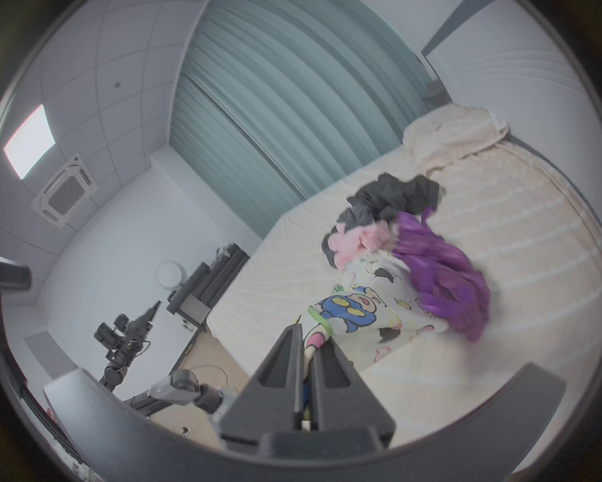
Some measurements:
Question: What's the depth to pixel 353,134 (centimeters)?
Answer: 127

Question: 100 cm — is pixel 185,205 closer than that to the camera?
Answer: No.

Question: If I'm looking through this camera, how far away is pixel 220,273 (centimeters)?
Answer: 266

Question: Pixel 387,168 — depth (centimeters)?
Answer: 81

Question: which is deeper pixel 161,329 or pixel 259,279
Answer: pixel 161,329

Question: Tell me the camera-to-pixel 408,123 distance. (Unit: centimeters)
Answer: 104

